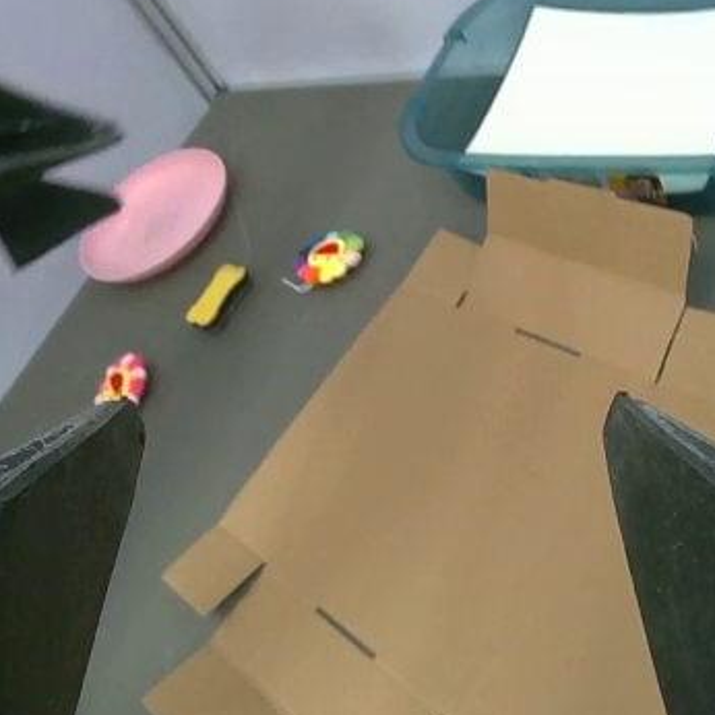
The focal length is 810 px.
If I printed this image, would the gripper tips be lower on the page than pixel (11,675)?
no
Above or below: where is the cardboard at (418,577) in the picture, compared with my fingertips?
below
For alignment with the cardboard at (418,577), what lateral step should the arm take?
2.2 centimeters to the right
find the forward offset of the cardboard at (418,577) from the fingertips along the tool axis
13.0 centimeters
